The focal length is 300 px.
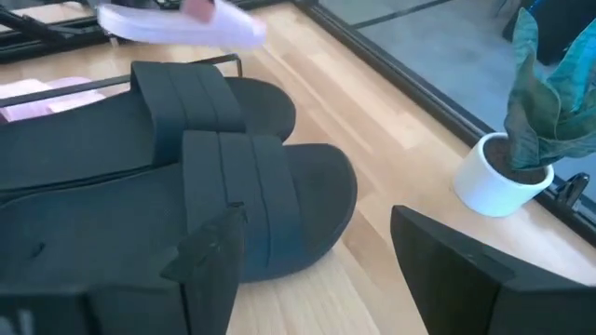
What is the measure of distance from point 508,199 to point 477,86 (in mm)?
2010

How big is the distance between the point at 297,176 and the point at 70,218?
152 millimetres

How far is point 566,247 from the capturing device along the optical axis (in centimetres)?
40.6

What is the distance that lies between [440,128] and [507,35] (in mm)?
2588

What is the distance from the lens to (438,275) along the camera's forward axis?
76mm

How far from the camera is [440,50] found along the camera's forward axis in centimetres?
227.8

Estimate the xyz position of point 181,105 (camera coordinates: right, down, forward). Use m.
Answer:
(-0.084, -0.044, 0.215)

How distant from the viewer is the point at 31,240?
0.598 ft

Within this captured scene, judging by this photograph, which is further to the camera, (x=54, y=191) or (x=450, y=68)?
(x=450, y=68)

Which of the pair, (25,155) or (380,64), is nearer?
(25,155)

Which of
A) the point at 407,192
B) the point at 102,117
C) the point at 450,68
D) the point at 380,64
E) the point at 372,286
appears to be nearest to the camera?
the point at 102,117

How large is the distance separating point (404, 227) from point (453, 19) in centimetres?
311.5

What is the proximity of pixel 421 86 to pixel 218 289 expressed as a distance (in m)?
0.581

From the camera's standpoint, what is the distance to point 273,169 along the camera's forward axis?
0.636ft

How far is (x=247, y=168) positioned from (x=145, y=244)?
81 millimetres

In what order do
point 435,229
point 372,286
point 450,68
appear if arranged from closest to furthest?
point 435,229, point 372,286, point 450,68

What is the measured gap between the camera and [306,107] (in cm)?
53.0

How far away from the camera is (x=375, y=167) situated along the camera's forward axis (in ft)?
1.508

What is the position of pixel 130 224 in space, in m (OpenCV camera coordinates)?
(-0.110, 0.037, 0.197)

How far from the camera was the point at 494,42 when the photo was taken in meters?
2.433

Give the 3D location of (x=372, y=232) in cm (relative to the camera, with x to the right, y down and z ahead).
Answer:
(9.6, 8.4, 39.3)

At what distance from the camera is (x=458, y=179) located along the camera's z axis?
441mm

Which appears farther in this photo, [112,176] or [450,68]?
[450,68]
